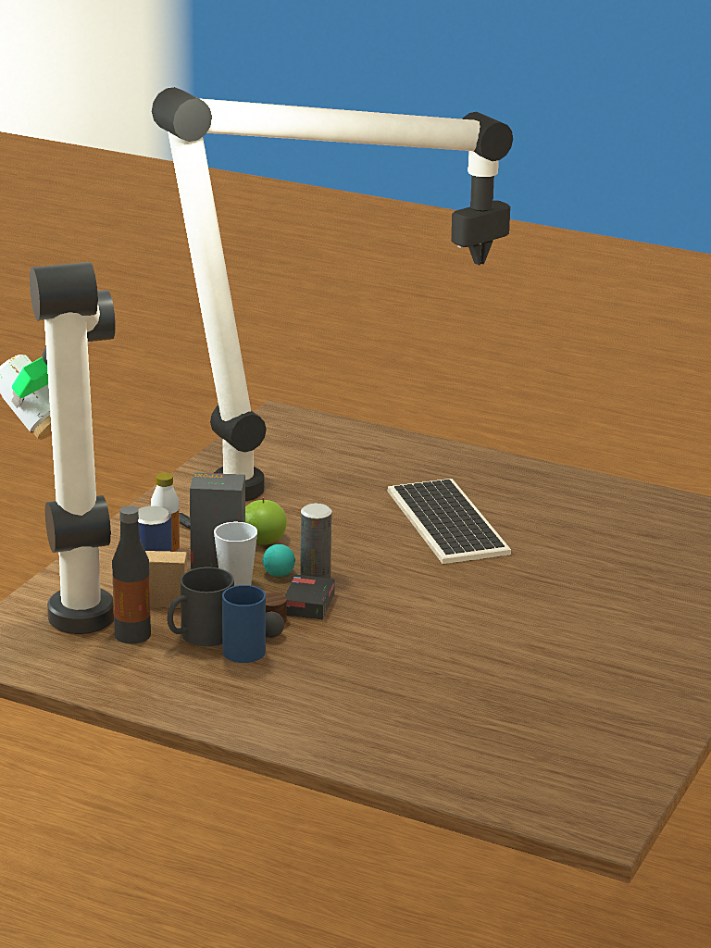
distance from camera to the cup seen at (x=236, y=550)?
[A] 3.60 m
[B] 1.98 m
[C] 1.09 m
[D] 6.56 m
[A]
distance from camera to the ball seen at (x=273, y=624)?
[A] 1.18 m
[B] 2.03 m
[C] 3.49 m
[C]
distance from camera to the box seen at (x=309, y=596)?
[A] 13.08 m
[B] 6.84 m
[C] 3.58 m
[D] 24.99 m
[C]
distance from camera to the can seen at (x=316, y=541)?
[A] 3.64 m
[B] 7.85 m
[A]
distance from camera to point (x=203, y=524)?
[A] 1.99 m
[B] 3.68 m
[B]
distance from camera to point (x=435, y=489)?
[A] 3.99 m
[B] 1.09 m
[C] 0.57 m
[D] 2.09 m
[A]
